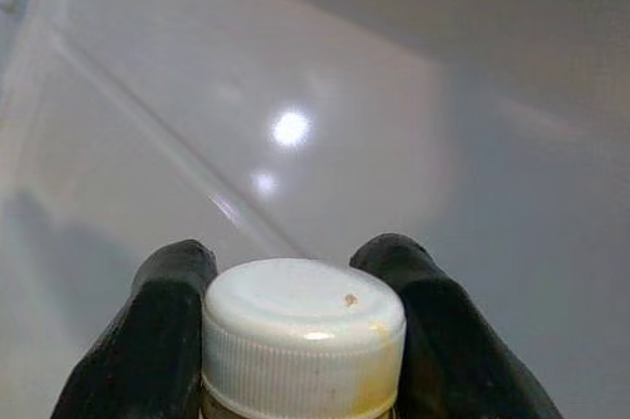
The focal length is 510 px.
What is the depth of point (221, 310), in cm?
6.6
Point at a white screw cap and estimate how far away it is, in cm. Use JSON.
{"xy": [304, 334], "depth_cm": 6.1}
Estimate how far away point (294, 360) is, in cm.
6.0
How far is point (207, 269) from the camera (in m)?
0.082
